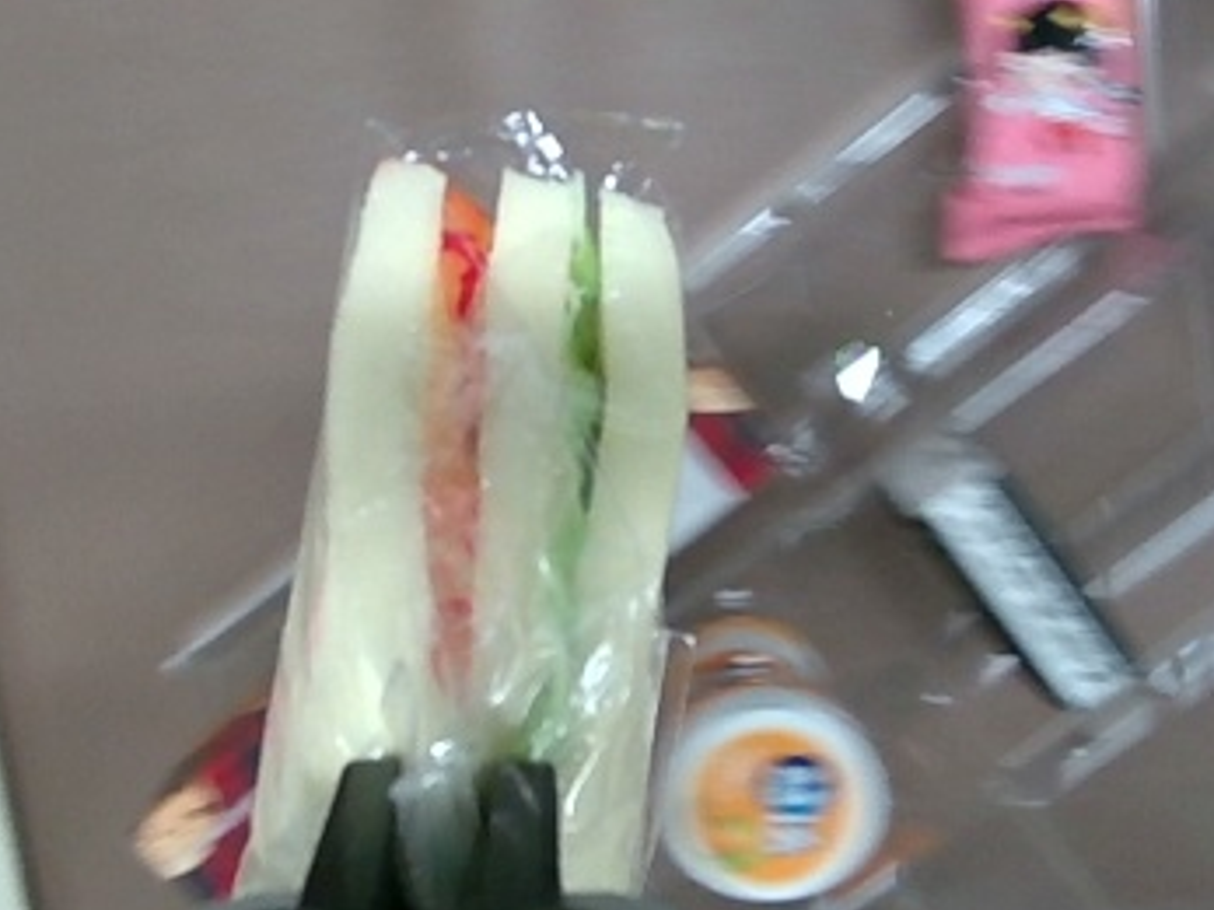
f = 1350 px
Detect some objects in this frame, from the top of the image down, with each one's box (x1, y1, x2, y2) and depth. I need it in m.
- black box: [882, 438, 1141, 710], 0.370 m
- round container: [661, 620, 892, 903], 0.354 m
- red snack package: [133, 704, 266, 900], 0.428 m

